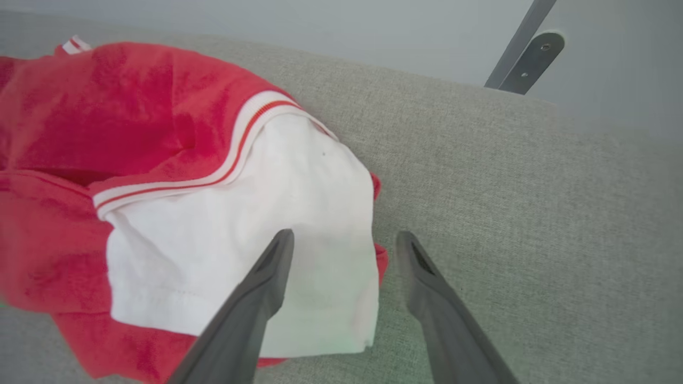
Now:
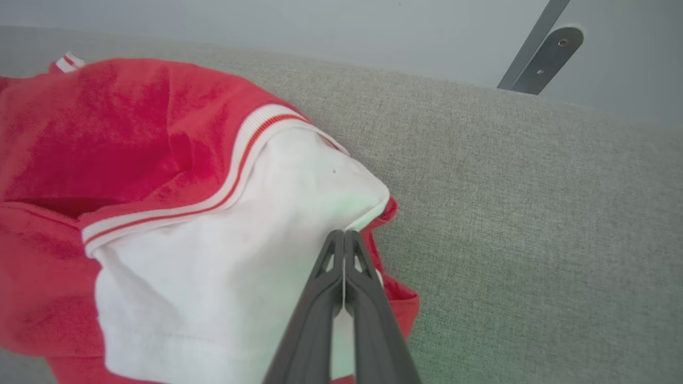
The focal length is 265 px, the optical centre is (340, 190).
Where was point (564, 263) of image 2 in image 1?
[527, 239]
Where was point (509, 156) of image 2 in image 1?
[483, 144]
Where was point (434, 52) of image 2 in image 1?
[425, 52]
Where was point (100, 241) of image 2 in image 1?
[111, 206]
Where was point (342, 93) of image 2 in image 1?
[334, 84]
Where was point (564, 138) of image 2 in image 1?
[534, 130]
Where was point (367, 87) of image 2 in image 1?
[357, 79]
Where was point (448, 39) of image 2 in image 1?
[438, 40]
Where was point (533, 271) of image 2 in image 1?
[499, 245]
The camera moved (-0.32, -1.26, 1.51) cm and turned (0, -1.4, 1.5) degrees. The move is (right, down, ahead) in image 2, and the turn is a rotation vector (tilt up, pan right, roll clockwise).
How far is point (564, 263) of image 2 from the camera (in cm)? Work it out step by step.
Match in image 1: (527, 239)
Lens distortion: too large to triangulate
Estimated depth ≈ 13.2 cm
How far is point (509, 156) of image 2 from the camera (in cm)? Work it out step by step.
Match in image 1: (483, 144)
Lens distortion: small
Corrected for the turn = (483, 144) rotated by (0, 1.4, -1.5) degrees = (490, 140)
Parallax in x = 490 − 509 = -19 px
Pixels from centre = 490 − 340 = 150 px
Depth = (focal length × move right − pixels from centre × move ahead) / parallax = (265 × (-0.32) − 150 × 1.51) / (-19) = (-84.8 − 226.5) / (-19) = -311.3 / (-19) = 16.4 cm
